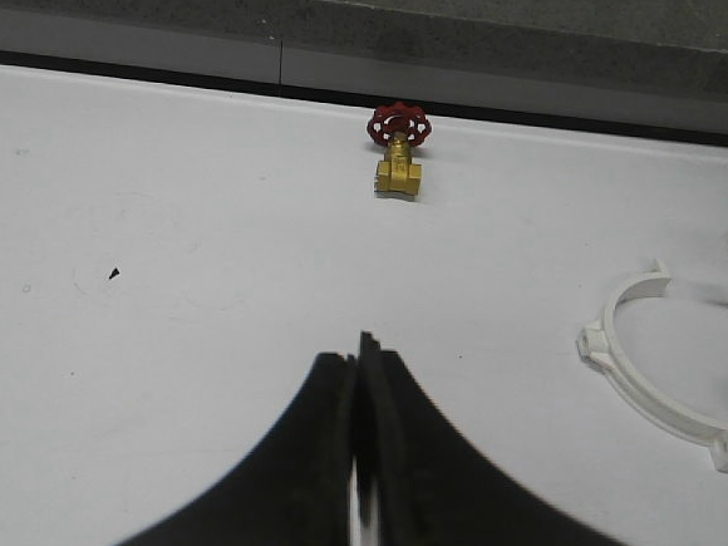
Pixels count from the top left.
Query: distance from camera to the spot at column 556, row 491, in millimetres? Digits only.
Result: 339
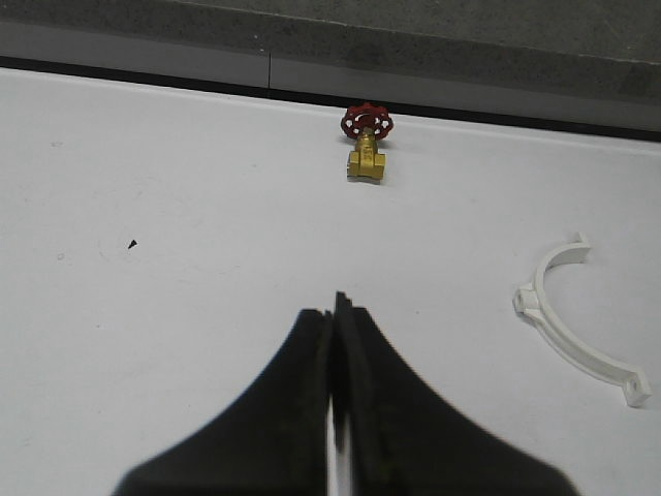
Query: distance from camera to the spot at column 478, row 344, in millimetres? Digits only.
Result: 373
